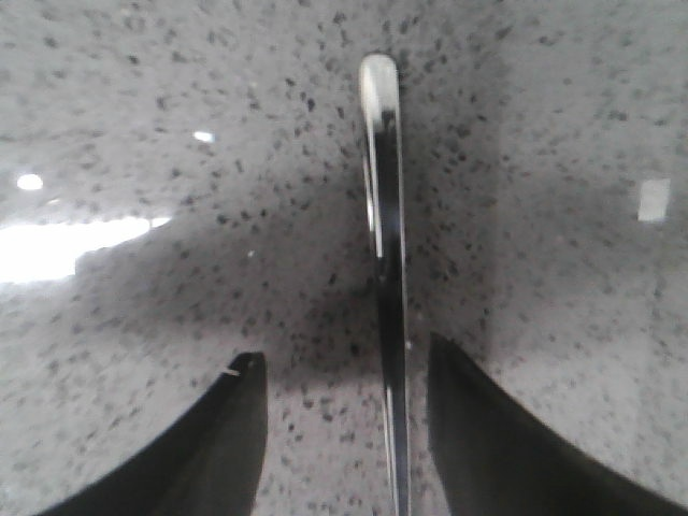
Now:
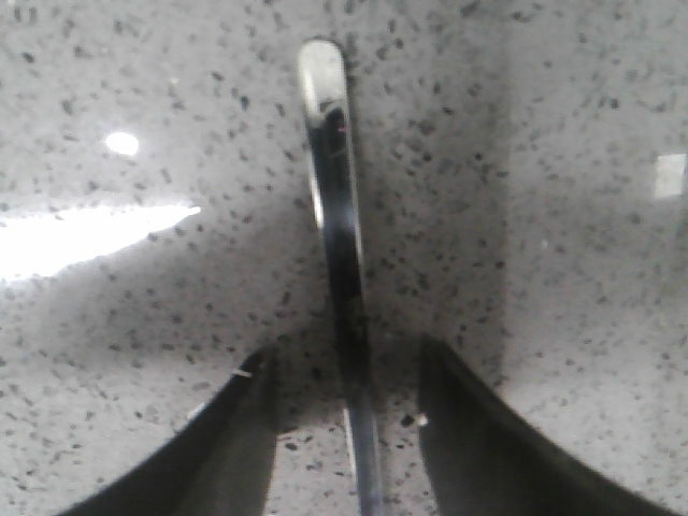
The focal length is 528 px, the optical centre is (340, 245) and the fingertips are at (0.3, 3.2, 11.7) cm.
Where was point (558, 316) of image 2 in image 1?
[570, 304]
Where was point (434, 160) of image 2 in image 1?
[468, 160]
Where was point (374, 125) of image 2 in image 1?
[419, 127]
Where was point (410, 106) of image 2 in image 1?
[449, 113]
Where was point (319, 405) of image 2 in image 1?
[355, 379]
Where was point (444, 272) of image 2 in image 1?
[472, 260]
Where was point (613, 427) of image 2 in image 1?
[615, 408]
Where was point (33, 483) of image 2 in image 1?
[92, 446]
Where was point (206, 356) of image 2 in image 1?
[259, 330]
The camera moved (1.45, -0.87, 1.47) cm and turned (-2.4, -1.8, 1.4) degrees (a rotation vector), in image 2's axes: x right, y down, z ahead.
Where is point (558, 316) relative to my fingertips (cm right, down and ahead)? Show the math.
Same point in image 1: (570, 304)
Lens distortion: small
With the camera's turn undone = (570, 304) rotated by (2.4, 1.8, -1.4) degrees = (590, 276)
Disparity in y = 276 − 316 = -40 px
Pixels from centre = 276 − 245 = 31 px
Depth = (focal length × move down − pixels from centre × move ahead) ÷ disparity = (528 × (-0.87) − 31 × 1.47) ÷ (-40) = (-459.36 − 45.57) ÷ (-40) = -504.93 ÷ (-40) = 12.6 cm
Right of the camera = (x − centre x) × depth ÷ focal length = (558 − 340) × 12.6 ÷ 528 = 5.2 cm
Down from the camera = (y − centre y) × depth ÷ focal length = (316 − 245) × 12.6 ÷ 528 = 1.7 cm
Offset = (right, down, depth) − fingertips = (5.2, 1.7, 12.6) − (0.3, 3.2, 11.7) = (4.9, -1.5, 0.9) cm
If I closed now, would that point be between the fingertips? maybe
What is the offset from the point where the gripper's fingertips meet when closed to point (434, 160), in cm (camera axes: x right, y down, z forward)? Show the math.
Same point in image 1: (468, 160)
Lens distortion: small
With the camera's turn undone = (468, 160) rotated by (2.4, 1.8, -1.4) degrees = (484, 133)
Disparity in x = 484 − 434 = 50 px
Pixels from centre = 484 − 340 = 144 px
Depth = (focal length × move right − pixels from centre × move ahead) ÷ disparity = (528 × 1.45 − 144 × 1.47) ÷ 50 = (765.6 − 211.68) ÷ 50 = 553.92 ÷ 50 = 11.1 cm
Right of the camera = (x − centre x) × depth ÷ focal length = (434 − 340) × 11.1 ÷ 528 = 2.0 cm
Down from the camera = (y − centre y) × depth ÷ focal length = (160 − 245) × 11.1 ÷ 528 = -1.8 cm
Offset = (right, down, depth) − fingertips = (2.0, -1.8, 11.1) − (0.3, 3.2, 11.7) = (1.7, -5.0, -0.6) cm
If I closed now, would that point be between the fingertips? no
